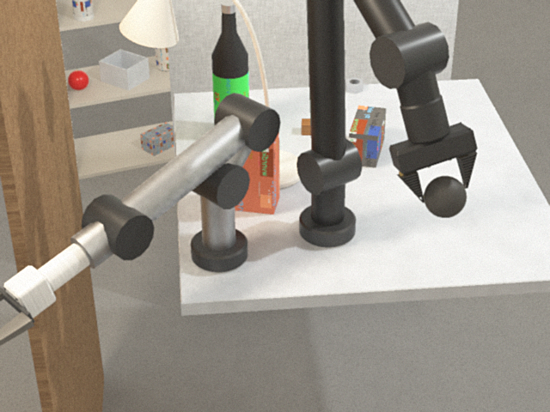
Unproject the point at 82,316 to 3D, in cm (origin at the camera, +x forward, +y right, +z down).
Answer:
(243.6, -44.8, 25.7)

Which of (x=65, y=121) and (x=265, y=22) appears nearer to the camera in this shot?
(x=65, y=121)

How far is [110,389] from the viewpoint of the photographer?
2863 millimetres

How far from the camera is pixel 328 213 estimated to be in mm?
1899

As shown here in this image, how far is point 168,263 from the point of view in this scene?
3331 millimetres

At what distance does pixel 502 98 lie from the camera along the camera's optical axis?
424.2 cm

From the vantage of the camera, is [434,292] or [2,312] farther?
[2,312]

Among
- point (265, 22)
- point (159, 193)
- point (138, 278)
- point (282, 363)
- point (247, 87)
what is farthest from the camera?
point (138, 278)

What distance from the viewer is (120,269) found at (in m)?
3.31

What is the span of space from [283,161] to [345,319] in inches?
42.36

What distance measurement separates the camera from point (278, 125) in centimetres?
180.2

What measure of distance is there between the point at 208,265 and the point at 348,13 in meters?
1.03

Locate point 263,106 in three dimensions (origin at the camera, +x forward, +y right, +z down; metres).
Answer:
(1.778, -0.020, -0.170)

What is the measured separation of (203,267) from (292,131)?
1.708 feet

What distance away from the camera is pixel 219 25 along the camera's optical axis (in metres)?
2.62

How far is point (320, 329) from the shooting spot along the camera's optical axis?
10.062ft

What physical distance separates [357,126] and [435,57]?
23.63 inches

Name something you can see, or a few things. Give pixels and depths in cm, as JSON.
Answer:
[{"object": "ball", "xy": [445, 196], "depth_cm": 160.1}]
